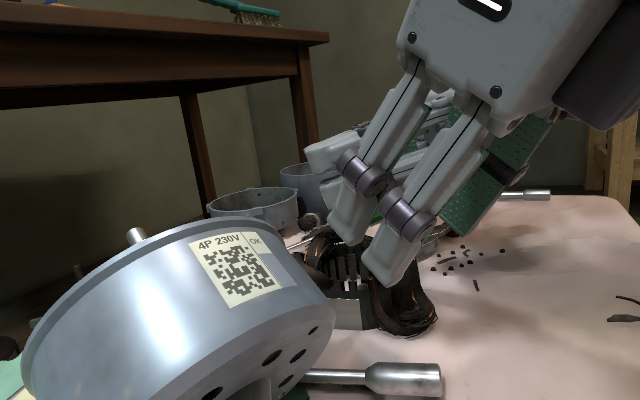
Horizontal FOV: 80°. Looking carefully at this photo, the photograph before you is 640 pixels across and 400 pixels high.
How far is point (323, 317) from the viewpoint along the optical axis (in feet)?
0.445

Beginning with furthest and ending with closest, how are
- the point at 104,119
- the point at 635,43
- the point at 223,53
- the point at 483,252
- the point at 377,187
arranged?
1. the point at 104,119
2. the point at 223,53
3. the point at 483,252
4. the point at 377,187
5. the point at 635,43

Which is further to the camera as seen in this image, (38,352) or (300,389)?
(300,389)

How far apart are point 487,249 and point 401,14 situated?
2122 mm

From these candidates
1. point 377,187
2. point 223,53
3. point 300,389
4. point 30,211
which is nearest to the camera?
point 377,187

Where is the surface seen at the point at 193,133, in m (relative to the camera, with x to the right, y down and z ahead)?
(-0.484, -0.254, 1.451)

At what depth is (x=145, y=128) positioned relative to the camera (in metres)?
1.970

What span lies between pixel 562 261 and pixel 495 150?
151 millimetres

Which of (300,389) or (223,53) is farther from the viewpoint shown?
(223,53)

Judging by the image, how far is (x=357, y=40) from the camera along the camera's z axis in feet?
7.483

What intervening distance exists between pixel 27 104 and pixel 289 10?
1.762m

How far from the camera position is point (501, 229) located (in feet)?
1.213

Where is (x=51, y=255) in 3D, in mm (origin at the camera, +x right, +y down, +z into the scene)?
(-1112, 230, 1570)

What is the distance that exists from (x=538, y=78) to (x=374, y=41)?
91.44 inches

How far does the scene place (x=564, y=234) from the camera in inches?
13.45

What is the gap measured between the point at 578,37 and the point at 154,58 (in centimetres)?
78.4

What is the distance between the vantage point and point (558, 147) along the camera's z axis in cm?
199.0

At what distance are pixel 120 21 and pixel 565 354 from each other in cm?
74.7

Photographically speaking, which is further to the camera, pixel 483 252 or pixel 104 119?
pixel 104 119

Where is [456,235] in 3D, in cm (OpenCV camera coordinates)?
(13.4, 3.5, 37.1)

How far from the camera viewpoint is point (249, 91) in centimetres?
270.7

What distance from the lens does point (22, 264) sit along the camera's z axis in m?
1.477

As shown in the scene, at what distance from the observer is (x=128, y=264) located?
115 millimetres
